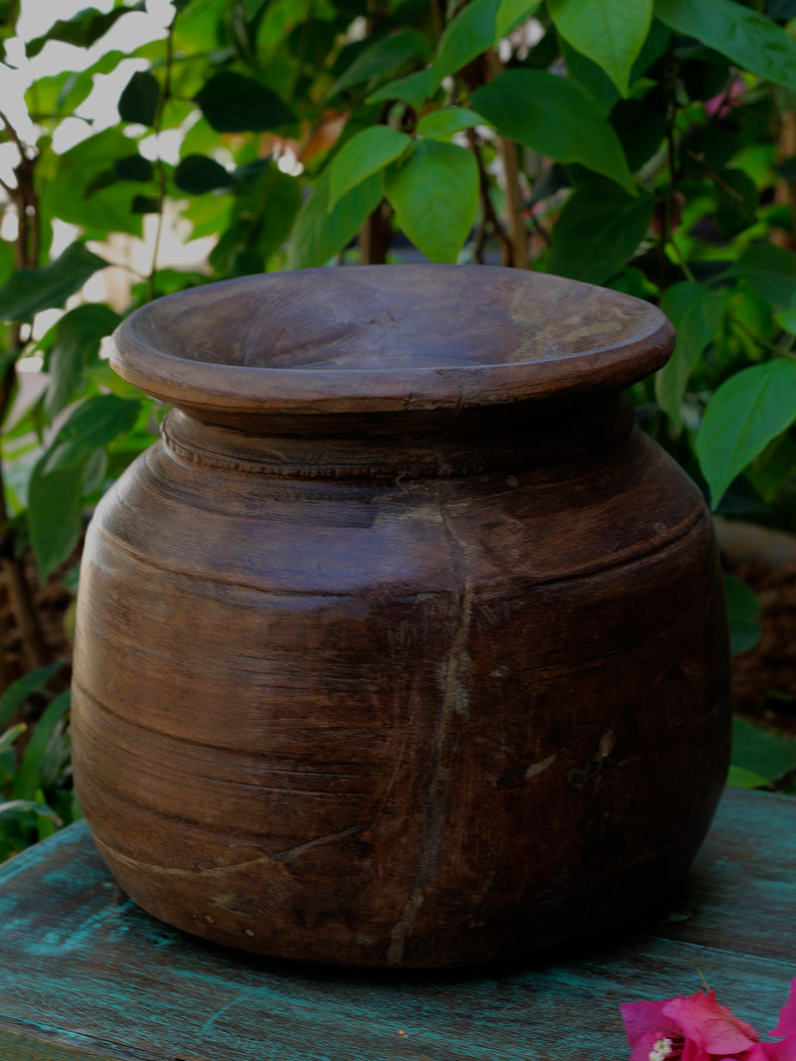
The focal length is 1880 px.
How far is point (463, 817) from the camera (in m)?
0.661
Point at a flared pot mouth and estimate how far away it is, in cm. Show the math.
Pixel: (386, 342)
Opposite edges: (110, 350), (671, 329)
Apparent span = √((671 - 110)² + (350 - 329)²) = 561 px
True span ≈ 23.0 cm
Distance from the camera = focal length · true span / apparent span = 1880 · 23.0 / 561 = 77.1 cm
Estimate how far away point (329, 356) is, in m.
0.800
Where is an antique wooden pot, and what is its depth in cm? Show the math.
Pixel: (397, 620)
Opposite edges: (392, 270), (408, 966)
Apparent span = √((408 - 392)² + (966 - 270)²) = 696 px
True span ≈ 24.7 cm
Distance from the camera = focal length · true span / apparent span = 1880 · 24.7 / 696 = 66.7 cm
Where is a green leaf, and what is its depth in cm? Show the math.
Pixel: (554, 121)
Opposite edges: (487, 85), (635, 185)
Apparent span = √((635 - 487)² + (185 - 85)²) = 179 px
True span ≈ 8.0 cm
Distance from the camera = focal length · true span / apparent span = 1880 · 8.0 / 179 = 84.0 cm
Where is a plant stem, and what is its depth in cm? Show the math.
Pixel: (159, 160)
Opposite edges: (151, 298), (174, 16)
Apparent span = √((174 - 151)² + (298 - 16)²) = 283 px
True span ≈ 15.1 cm
Distance from the camera = focal length · true span / apparent span = 1880 · 15.1 / 283 = 100.3 cm
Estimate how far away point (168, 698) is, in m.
0.672
